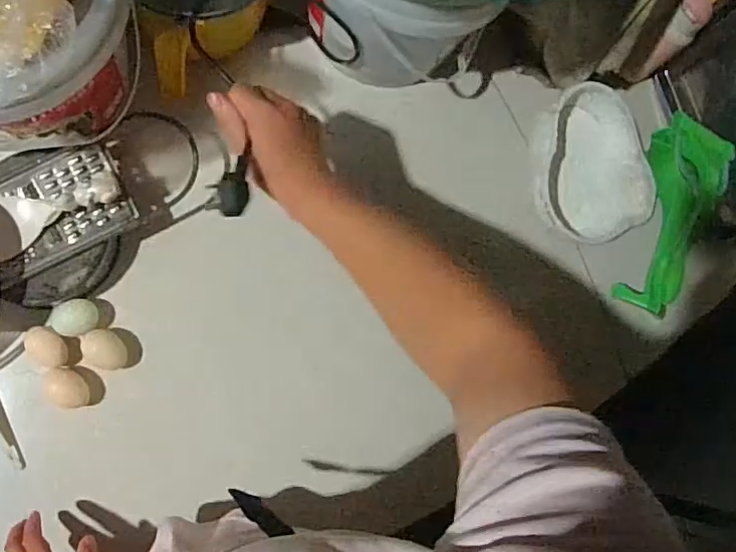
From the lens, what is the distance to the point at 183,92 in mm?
601

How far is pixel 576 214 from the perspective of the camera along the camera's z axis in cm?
70.4

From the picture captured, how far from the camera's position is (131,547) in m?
0.549

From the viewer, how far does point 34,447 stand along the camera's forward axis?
0.564m

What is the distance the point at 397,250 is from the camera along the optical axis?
1.418 ft

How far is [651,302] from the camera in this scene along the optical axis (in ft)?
2.297
